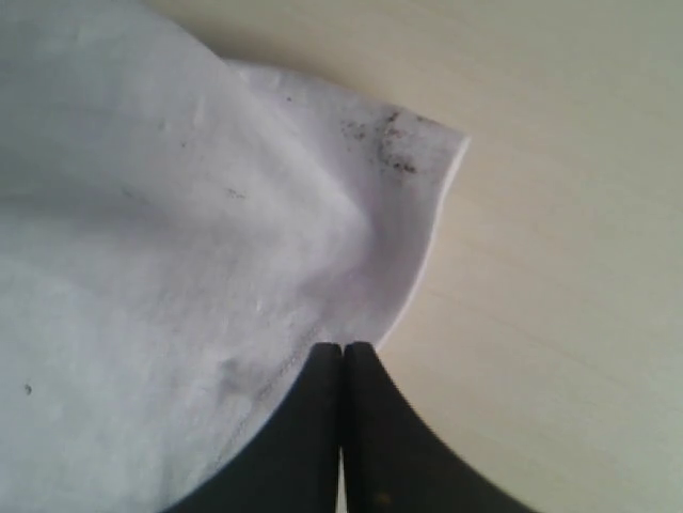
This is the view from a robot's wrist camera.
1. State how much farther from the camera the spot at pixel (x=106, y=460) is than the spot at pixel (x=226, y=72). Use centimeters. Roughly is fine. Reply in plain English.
The spot at pixel (x=106, y=460) is farther from the camera than the spot at pixel (x=226, y=72) by 3 centimeters.
